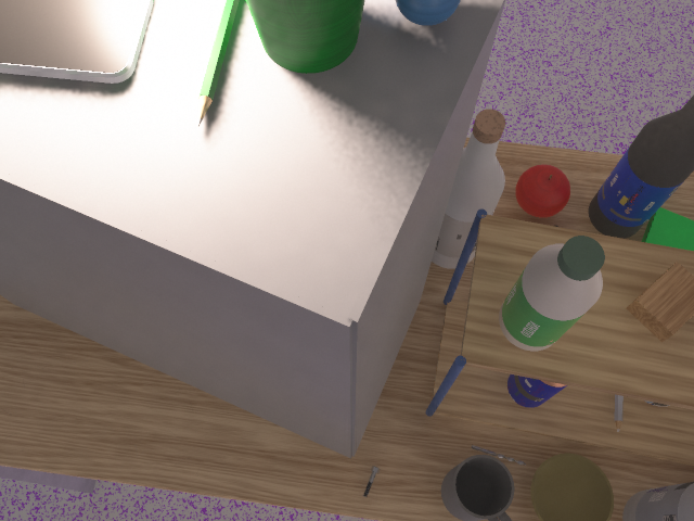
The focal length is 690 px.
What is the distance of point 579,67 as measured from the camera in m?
1.88

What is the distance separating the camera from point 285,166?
36.0cm

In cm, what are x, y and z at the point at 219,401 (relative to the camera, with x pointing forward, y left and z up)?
(88.0, 16.3, -17.9)

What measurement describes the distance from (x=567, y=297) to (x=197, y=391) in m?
0.53

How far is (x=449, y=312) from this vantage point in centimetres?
91.1

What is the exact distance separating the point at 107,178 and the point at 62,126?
0.140 ft

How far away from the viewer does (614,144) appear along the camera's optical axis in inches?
70.47

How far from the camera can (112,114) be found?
0.37 meters

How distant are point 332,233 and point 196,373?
456 mm

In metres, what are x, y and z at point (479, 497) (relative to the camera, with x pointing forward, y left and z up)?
(0.830, -0.160, -0.285)

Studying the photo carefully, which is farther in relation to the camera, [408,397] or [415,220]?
[408,397]

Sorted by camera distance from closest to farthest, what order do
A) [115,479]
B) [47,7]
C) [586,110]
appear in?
1. [47,7]
2. [115,479]
3. [586,110]

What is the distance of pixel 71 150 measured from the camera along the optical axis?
0.36 metres

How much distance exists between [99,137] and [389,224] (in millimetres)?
162

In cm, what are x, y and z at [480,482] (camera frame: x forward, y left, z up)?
(83.7, -16.2, -26.9)

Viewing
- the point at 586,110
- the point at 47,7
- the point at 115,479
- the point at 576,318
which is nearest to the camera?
the point at 47,7

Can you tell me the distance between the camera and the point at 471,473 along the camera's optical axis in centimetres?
84.1

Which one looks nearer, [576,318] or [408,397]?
[576,318]

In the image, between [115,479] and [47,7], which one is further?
[115,479]

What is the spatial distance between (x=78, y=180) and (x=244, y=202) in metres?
0.09

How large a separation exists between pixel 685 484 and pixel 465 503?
0.24 metres

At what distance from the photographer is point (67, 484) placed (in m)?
1.34

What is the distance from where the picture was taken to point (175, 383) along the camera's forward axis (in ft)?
2.92
